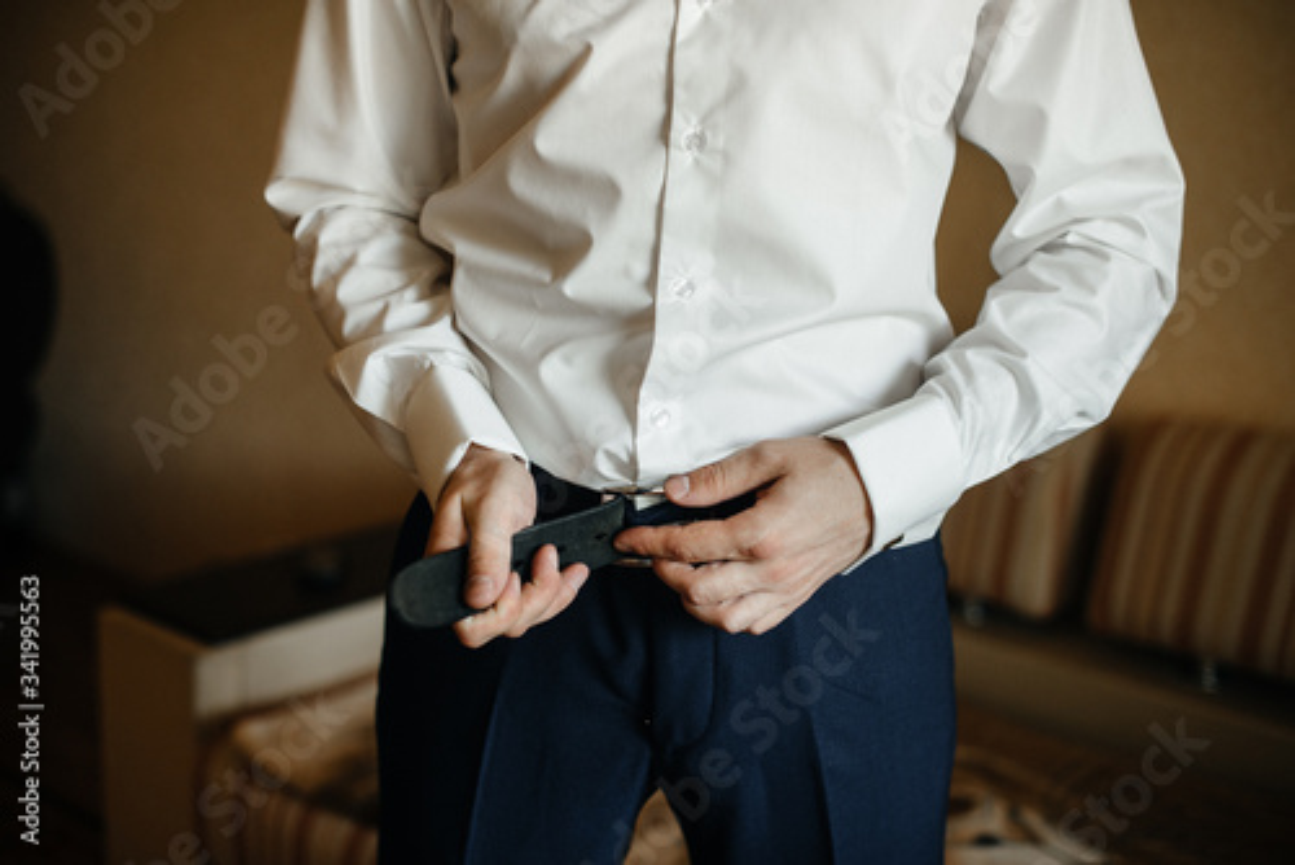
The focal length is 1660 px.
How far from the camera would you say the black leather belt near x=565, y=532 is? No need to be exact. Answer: Looks like 1.01 meters.
